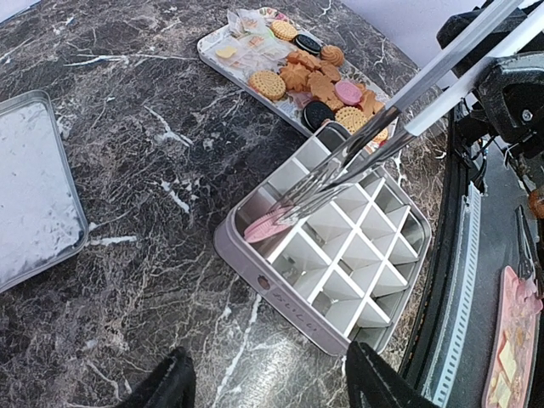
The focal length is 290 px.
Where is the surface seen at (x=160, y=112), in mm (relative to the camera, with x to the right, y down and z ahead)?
(-112, -99, 288)

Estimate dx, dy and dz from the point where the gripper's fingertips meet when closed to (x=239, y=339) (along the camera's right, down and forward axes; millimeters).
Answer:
(-25, 63, 144)

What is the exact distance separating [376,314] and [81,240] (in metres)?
0.267

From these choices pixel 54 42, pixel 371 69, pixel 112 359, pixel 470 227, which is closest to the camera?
pixel 112 359

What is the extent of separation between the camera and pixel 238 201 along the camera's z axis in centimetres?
28.7

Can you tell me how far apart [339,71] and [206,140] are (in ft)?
0.940

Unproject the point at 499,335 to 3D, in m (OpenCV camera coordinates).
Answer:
(0.418, 0.232, 0.367)

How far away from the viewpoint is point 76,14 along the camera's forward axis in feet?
0.951

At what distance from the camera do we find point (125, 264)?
223 mm

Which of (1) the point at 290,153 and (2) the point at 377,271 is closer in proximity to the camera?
(2) the point at 377,271

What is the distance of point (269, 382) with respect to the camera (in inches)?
9.06

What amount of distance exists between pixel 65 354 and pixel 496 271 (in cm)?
67.7

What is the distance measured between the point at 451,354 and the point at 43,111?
59.3 cm

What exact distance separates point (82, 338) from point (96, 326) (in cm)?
1.7

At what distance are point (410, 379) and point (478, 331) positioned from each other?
0.634 feet

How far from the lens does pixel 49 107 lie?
0.233 meters

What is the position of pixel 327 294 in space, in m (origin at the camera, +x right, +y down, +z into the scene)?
(0.063, 0.089, 0.279)

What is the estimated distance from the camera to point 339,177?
163 millimetres

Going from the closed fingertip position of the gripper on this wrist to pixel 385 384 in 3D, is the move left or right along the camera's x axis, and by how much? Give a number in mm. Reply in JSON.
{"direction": "right", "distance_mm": 30}

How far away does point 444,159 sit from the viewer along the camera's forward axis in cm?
49.2

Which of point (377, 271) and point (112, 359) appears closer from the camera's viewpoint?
point (112, 359)

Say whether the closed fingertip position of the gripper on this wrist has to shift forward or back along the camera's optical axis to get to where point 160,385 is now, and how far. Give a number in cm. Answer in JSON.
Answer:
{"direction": "back", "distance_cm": 2.7}

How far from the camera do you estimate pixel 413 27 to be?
59.7 cm

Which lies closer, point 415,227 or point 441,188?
point 415,227

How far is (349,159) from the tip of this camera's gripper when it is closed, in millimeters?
113

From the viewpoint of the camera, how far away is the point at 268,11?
16.82 inches

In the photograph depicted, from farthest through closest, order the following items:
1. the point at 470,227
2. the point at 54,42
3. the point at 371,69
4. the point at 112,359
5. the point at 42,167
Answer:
the point at 371,69
the point at 470,227
the point at 54,42
the point at 42,167
the point at 112,359
